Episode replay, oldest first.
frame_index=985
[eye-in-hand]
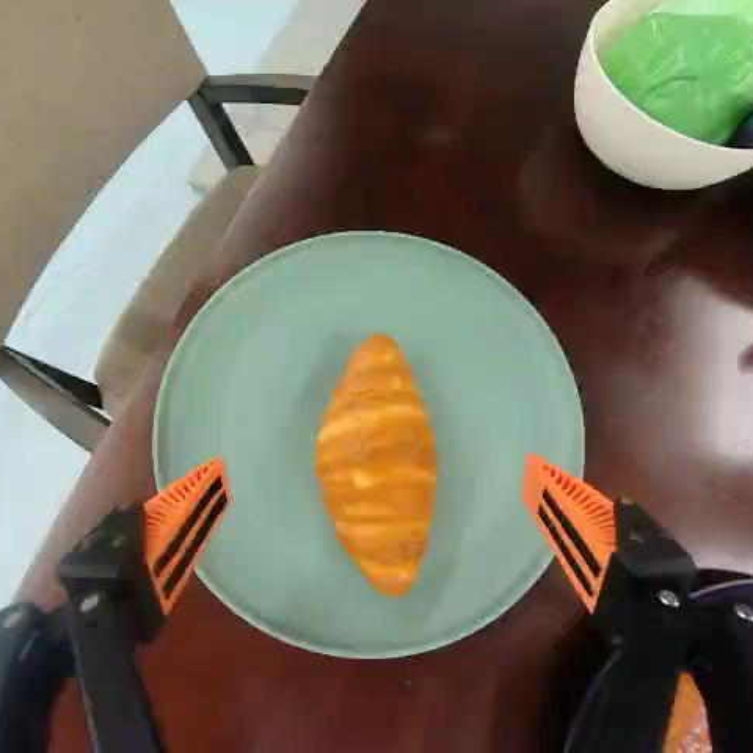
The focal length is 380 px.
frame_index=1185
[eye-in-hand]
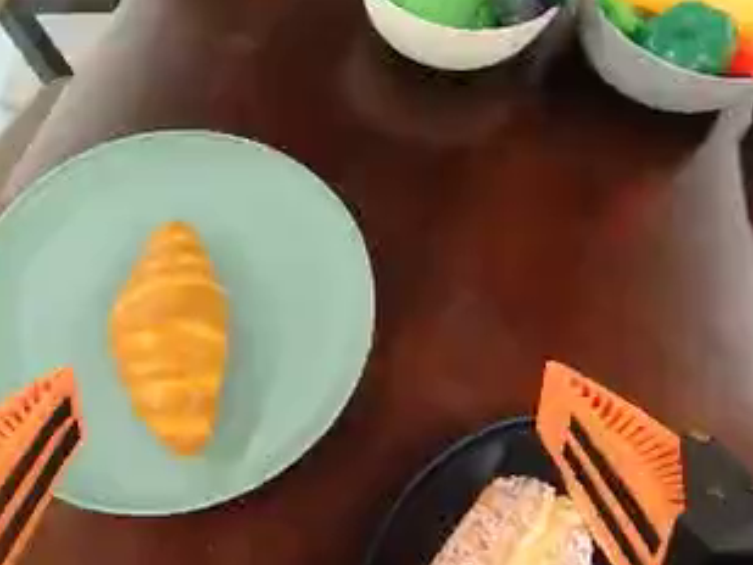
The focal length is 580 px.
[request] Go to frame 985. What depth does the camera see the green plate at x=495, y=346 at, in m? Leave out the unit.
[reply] 0.251
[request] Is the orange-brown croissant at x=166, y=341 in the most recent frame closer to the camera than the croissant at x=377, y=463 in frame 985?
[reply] no
